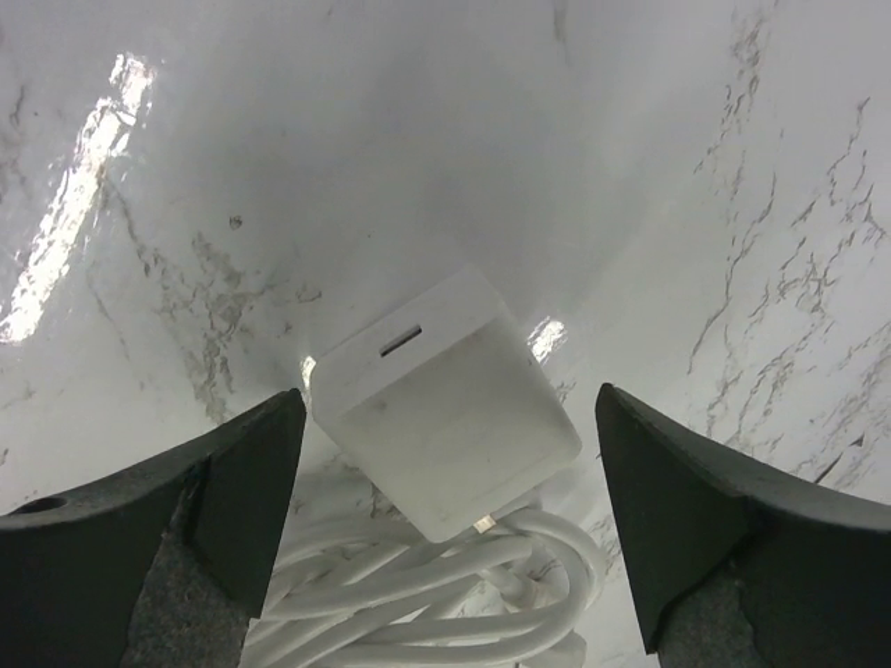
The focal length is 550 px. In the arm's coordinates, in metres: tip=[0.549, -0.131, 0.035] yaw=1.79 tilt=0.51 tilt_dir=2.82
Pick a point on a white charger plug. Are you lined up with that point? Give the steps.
White charger plug: at (437, 400)
Going straight down, the gripper lands at: (447, 404)
Error right in the image ≈ -0.006 m
Error up in the image ≈ 0.010 m
Image right, in the arm's axes = (cos(yaw), sin(yaw)) = (cos(1.79), sin(1.79)) = (-0.217, 0.976)
Image up, in the arm's axes = (-sin(yaw), cos(yaw)) = (-0.976, -0.217)
Move = error right × image right + error up × image up = -0.006 × (-0.217, 0.976) + 0.010 × (-0.976, -0.217) = (-0.008, -0.008) m
Target = tip + move = (0.549, -0.131) + (-0.008, -0.008) = (0.541, -0.139) m
Distance to move = √((-0.008)² + (-0.008)²) = 0.011 m
Lined up (within 0.02 m)? 0.011 < 0.02, so yes
